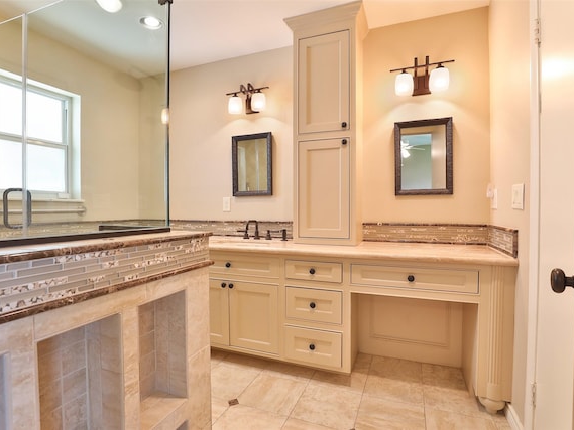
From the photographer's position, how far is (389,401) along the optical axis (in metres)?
1.76

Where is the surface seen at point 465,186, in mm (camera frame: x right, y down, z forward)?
(1286, -203, 2113)

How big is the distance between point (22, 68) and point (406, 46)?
107 inches

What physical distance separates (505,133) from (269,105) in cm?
179

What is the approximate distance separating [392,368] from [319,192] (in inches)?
54.4

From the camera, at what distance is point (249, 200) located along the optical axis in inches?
108

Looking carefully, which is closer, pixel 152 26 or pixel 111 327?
pixel 111 327

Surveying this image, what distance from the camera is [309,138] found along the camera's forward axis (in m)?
2.19

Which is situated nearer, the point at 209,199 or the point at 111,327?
the point at 111,327

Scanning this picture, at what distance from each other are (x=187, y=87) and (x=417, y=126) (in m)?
2.26

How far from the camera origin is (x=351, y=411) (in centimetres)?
168

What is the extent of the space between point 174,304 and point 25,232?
2.08 feet

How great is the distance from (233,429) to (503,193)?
203cm

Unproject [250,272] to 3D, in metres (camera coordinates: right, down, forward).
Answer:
(-0.26, 0.41, 2.10)

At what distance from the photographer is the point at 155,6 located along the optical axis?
5.11 ft

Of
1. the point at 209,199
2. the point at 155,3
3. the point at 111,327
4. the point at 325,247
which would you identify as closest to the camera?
the point at 111,327

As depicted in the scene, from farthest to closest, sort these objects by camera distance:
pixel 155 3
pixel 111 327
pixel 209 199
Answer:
pixel 209 199 > pixel 155 3 > pixel 111 327

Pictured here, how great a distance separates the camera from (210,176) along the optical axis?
292 centimetres

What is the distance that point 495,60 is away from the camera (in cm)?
190

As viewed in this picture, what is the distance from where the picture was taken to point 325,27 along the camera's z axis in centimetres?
212

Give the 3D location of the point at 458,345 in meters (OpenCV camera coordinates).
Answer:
(1.24, 0.95, 2.11)

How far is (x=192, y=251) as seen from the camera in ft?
3.86

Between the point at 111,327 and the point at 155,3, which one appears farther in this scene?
the point at 155,3
